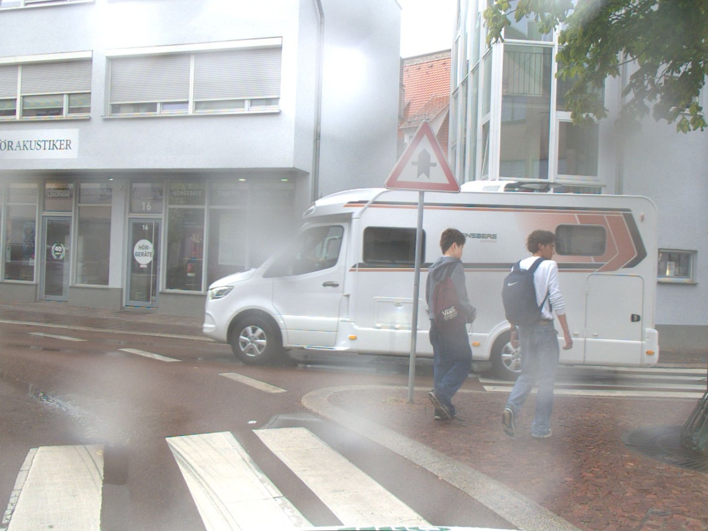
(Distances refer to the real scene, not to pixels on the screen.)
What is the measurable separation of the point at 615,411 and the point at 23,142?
52.1 ft

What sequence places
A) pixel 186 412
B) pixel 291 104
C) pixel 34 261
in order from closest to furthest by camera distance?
pixel 186 412 < pixel 291 104 < pixel 34 261

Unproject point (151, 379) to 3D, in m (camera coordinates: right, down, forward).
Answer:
(-2.54, 1.36, 9.01)

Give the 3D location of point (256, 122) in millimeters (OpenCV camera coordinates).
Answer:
(-2164, -3036, 15880)

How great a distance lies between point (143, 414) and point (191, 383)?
1721mm

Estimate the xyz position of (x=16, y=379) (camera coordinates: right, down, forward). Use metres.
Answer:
(-4.23, 1.37, 8.99)

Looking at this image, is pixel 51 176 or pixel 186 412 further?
pixel 51 176

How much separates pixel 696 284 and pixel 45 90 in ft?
52.7

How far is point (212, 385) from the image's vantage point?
872cm

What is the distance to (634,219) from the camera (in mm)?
10164

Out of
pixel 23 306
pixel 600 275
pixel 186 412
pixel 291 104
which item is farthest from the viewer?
pixel 23 306

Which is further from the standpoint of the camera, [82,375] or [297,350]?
[297,350]

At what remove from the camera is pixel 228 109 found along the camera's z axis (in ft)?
53.5

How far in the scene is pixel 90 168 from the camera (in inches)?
682

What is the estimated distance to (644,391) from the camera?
9.56m

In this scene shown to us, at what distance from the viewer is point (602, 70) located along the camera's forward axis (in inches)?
286

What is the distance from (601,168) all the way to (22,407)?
13115 mm

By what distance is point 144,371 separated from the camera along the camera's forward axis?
9.58 metres

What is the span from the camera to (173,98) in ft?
55.0

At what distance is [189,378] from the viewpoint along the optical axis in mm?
9211

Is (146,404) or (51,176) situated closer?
(146,404)

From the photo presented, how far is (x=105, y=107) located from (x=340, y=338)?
992 cm

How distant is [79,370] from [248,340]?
7.98ft
